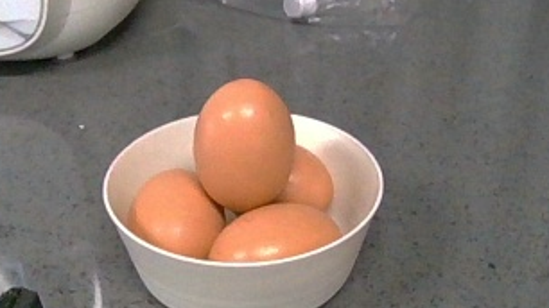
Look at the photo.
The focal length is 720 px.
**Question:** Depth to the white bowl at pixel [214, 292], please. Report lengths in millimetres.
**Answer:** ~268 millimetres.

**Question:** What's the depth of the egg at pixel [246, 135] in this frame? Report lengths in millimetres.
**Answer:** ~283 millimetres.

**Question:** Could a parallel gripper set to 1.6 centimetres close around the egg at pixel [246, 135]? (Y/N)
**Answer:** N.

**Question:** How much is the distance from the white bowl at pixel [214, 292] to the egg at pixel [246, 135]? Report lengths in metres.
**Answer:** ~0.062 metres.

